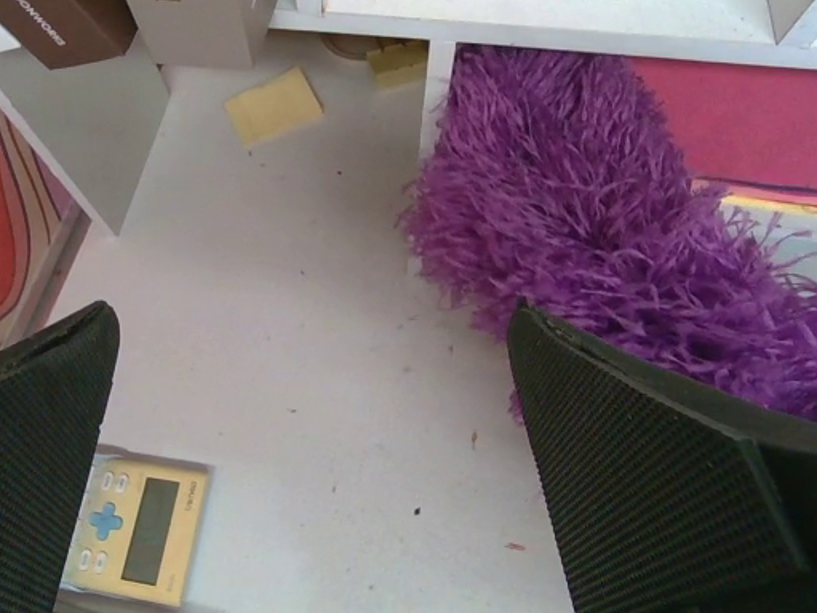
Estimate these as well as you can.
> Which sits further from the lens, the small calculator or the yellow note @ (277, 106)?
yellow note
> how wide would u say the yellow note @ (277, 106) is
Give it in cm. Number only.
7.4
